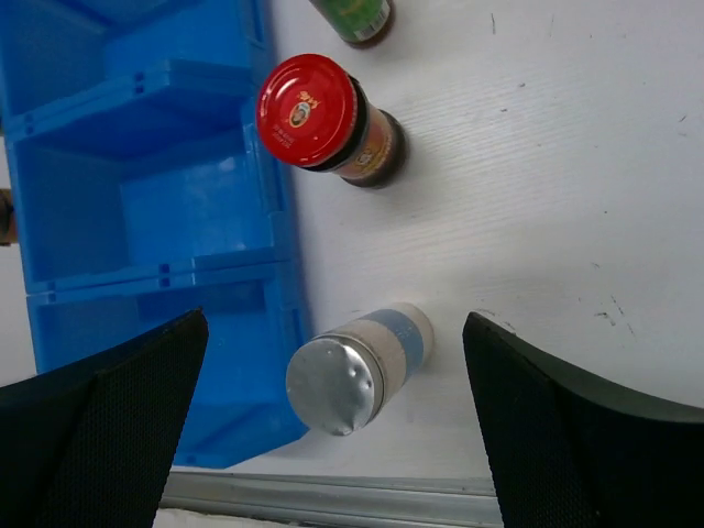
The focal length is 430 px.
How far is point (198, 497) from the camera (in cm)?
48.7
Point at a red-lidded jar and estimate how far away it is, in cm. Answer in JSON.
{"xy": [319, 123], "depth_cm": 25.4}
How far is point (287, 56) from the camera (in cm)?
40.8
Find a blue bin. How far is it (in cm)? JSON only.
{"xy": [240, 418], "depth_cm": 40.2}
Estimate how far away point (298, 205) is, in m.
0.41
